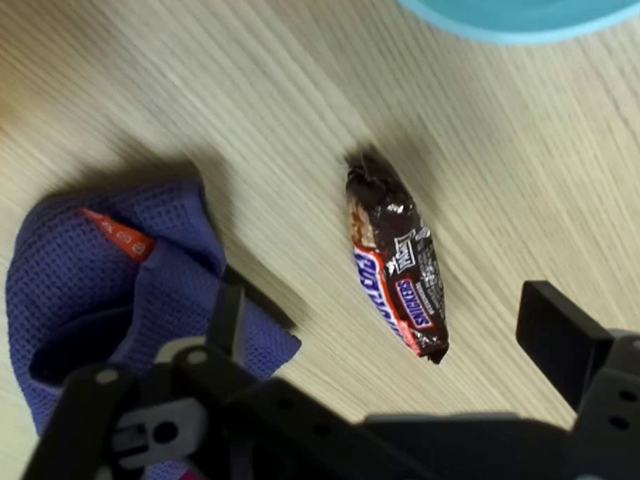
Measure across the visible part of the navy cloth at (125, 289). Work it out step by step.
Actual size ≈ 11.6 cm
Endpoints: (8, 327), (224, 257)
Apparent size = √((224 - 8)² + (327 - 257)²) = 227 px
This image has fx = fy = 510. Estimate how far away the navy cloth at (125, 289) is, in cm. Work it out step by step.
Depth = focal length × actual size / apparent size = 510 × 11.6 / 227 = 26.1 cm
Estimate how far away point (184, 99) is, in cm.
22.4
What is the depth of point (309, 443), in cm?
7.9
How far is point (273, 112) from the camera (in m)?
0.224
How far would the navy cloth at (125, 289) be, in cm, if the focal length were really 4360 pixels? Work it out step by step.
Depth = focal length × actual size / apparent size = 4360 × 11.6 / 227 = 222.8 cm
